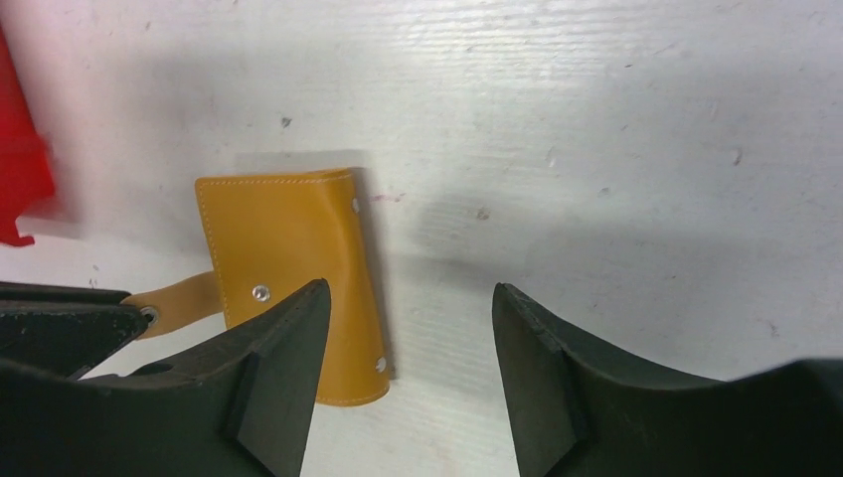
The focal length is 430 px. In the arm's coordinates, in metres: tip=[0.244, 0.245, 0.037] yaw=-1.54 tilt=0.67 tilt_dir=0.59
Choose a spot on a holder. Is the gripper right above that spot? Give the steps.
Holder: pixel (287, 258)
Where the gripper would land: (441, 259)
Offset right in the image ≈ -0.060 m
Offset up in the image ≈ -0.001 m
Image right, in the arm's axes = (cos(yaw), sin(yaw)) = (cos(-1.54), sin(-1.54)) = (0.031, -1.000)
Image up, in the arm's axes = (-sin(yaw), cos(yaw)) = (1.000, 0.031)
Move = offset right × image right + offset up × image up = -0.060 × (0.031, -1.000) + (-0.001) × (1.000, 0.031) = (-0.003, 0.060) m
New position = tip + move = (0.244, 0.245) + (-0.003, 0.060) = (0.241, 0.305) m
Distance to move = √((-0.003)² + 0.060²) = 0.060 m
Lined up (within 0.02 m)? 0.060 ≥ 0.02, so no
